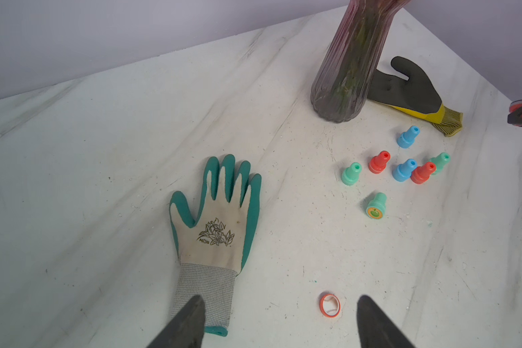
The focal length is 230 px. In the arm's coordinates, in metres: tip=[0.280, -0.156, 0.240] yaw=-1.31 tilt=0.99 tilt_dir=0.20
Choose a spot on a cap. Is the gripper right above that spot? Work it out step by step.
Cap: at (330, 304)
Going straight down, the gripper lands at: (266, 314)
Error right in the picture: about 0.081 m
Error up in the picture: about 0.010 m
Picture right, in the arm's axes = (cos(yaw), sin(yaw)) = (cos(-1.31), sin(-1.31)) = (0.258, -0.966)
Picture up, in the arm's axes = (-sin(yaw), cos(yaw)) = (0.966, 0.258)
Move = error right * picture right + error up * picture up = 0.081 * (0.258, -0.966) + 0.010 * (0.966, 0.258) = (0.031, -0.076) m
Target = tip + move = (0.280, -0.156) + (0.031, -0.076) = (0.311, -0.232) m
Length of the move = sqrt(0.031^2 + (-0.076)^2) = 0.082 m
Lined up (within 0.02 m)? 0.082 >= 0.02, so no
